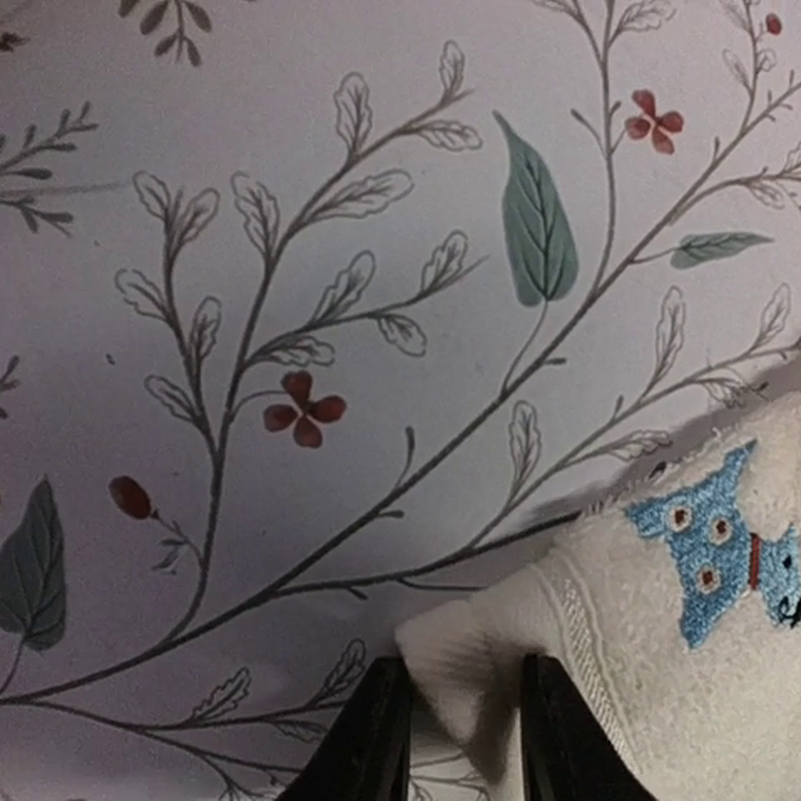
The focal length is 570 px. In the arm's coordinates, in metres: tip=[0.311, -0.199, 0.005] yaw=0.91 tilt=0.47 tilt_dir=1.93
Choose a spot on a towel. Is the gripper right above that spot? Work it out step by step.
Towel: at (733, 612)
Spot straight below the gripper: (464, 680)
Error right in the picture ≈ 0.060 m
Error up in the picture ≈ 0.003 m
Picture right, in the arm's axes = (cos(yaw), sin(yaw)) = (cos(0.91), sin(0.91)) = (0.614, 0.790)
Picture up, in the arm's axes = (-sin(yaw), cos(yaw)) = (-0.790, 0.614)
Move = error right × picture right + error up × picture up = 0.060 × (0.614, 0.790) + 0.003 × (-0.790, 0.614) = (0.034, 0.049) m
Target = tip + move = (0.311, -0.199) + (0.034, 0.049) = (0.345, -0.150) m
Distance to move = √(0.034² + 0.049²) = 0.060 m
Lined up (within 0.02 m)? 0.060 ≥ 0.02, so no
